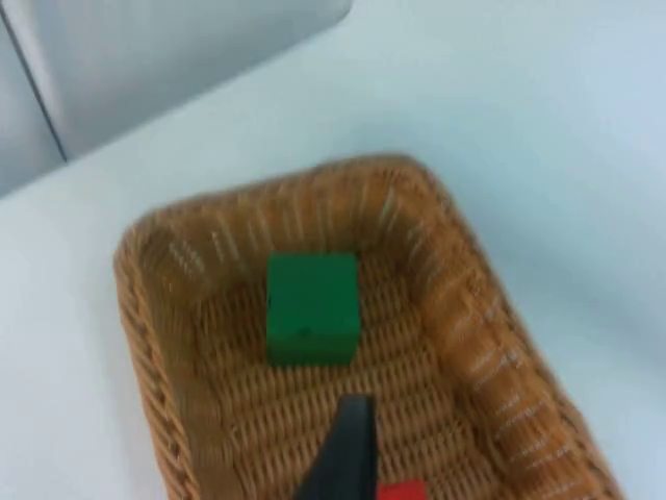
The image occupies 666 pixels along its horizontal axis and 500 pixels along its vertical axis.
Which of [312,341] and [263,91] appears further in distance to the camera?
[263,91]

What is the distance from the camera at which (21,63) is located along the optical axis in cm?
40.3

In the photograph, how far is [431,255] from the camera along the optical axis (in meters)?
0.385

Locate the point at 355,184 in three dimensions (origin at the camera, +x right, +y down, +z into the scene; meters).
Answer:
(0.011, -0.047, 0.390)

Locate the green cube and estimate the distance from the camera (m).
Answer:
(312, 308), 0.339 m

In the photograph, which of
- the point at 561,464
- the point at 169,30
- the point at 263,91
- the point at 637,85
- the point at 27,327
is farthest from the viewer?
the point at 637,85

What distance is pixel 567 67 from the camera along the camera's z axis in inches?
21.15

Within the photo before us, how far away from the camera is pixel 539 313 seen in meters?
0.420

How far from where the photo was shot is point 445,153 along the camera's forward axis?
0.480m

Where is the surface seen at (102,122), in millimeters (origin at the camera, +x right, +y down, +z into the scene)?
(-176, -104, 481)

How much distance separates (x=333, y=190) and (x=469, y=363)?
0.130 m

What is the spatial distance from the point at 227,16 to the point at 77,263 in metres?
0.221

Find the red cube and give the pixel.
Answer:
(401, 490)

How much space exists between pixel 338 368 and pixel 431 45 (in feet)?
0.988

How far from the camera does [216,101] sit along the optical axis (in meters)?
0.487

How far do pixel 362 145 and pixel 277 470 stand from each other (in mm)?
244

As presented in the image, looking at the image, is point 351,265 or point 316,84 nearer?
point 351,265

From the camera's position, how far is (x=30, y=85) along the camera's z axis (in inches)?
16.47

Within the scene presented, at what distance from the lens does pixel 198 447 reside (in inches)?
12.22

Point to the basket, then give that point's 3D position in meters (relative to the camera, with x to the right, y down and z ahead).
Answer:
(156, 333), at (-0.091, 0.036, 0.323)
